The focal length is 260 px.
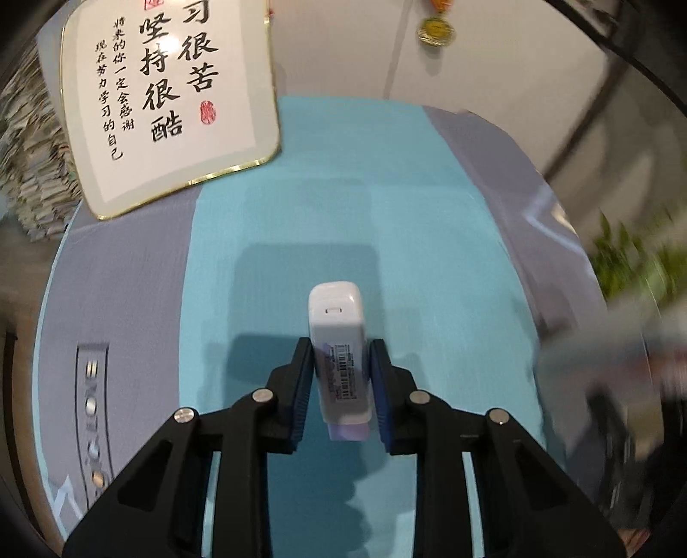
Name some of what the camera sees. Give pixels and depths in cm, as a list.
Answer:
- white correction-tape dispenser (337, 335): 10.8 cm
- framed calligraphy board (172, 99): 13.4 cm
- turquoise cloth (326, 206): 18.9 cm

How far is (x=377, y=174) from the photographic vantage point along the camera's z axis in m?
0.21

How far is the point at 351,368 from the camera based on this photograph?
0.11m

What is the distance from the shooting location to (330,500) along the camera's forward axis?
10.4 centimetres

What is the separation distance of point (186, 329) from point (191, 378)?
0.098ft

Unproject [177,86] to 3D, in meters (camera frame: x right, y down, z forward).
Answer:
(-0.128, -0.149, 0.129)

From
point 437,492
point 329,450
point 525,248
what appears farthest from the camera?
point 525,248

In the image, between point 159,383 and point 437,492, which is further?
point 159,383

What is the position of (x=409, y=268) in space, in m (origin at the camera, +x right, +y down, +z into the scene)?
(0.043, -0.008, 0.173)

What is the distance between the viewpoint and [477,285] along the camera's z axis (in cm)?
17.4

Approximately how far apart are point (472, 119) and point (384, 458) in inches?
17.11

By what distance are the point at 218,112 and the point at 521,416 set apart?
12.43 inches

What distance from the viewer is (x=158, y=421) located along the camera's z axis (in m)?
0.11

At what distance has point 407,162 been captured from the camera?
22.7cm

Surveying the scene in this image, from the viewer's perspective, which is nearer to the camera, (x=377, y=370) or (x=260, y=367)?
(x=377, y=370)

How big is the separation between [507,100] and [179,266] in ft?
2.20

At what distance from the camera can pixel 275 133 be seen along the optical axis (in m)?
0.19

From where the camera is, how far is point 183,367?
12.6cm
